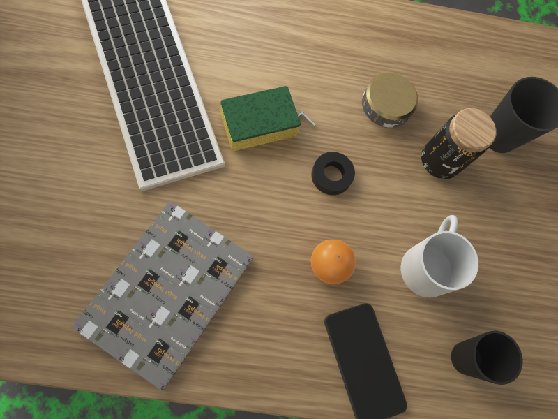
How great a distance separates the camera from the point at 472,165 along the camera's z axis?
0.799 meters

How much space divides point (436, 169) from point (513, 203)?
14.3 cm

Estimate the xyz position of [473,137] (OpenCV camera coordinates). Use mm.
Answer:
(268, -100, 680)

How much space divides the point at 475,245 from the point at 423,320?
0.485ft

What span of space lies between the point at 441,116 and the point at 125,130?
0.509 metres

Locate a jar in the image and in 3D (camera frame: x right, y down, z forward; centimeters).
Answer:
(458, 143), at (24.9, -9.1, 68.4)

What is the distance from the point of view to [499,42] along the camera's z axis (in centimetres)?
88.0

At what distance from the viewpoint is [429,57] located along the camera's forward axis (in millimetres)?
854

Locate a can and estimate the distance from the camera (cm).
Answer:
(389, 100), 77.9 cm

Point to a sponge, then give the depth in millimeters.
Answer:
(259, 118), 740 millimeters

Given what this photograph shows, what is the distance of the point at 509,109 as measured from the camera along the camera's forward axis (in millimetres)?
717

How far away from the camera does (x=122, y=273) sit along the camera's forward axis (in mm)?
672

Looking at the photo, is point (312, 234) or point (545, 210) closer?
point (312, 234)

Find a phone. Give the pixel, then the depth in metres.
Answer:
[365,363], 0.680 metres

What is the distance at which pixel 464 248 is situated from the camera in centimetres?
68.8

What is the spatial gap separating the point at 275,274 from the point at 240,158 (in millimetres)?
187

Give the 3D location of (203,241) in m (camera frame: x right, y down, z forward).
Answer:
(-0.107, 0.046, 0.696)

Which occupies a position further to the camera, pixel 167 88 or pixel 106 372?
pixel 167 88

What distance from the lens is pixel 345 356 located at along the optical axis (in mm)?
680

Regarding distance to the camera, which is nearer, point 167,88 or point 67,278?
point 67,278

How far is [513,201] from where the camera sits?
2.585 ft
